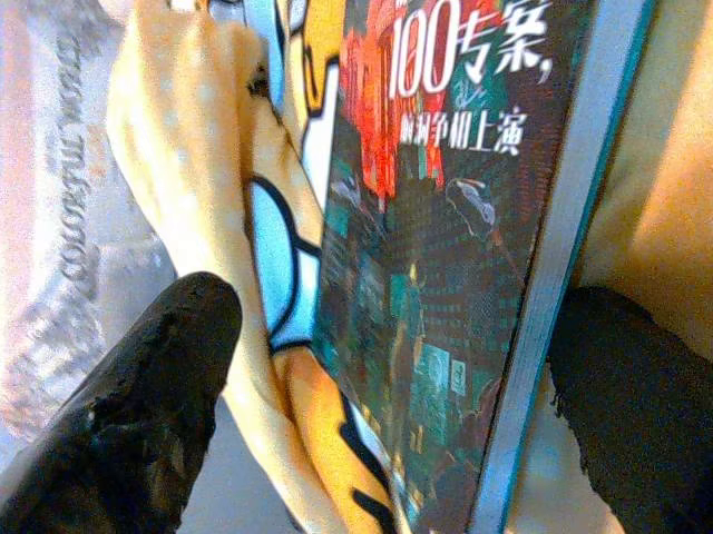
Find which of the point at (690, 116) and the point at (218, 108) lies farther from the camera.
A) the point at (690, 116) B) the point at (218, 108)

B

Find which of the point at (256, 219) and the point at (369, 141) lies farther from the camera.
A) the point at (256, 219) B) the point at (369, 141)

A

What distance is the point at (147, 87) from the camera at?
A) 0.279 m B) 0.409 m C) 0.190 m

A

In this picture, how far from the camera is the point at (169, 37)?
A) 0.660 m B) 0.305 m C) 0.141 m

B

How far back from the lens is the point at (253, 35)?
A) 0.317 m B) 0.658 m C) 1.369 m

A

